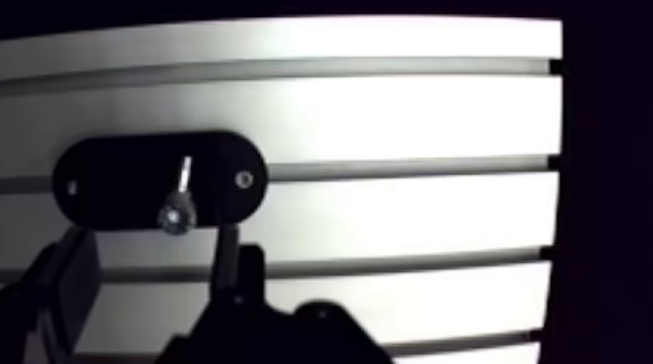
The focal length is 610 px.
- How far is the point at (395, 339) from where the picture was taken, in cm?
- 32 centimeters
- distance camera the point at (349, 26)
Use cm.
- 28 centimeters
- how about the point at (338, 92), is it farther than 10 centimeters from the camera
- yes
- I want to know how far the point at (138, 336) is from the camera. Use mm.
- 301 millimeters
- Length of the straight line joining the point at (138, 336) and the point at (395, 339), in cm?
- 14 centimeters
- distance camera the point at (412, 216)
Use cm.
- 30 centimeters
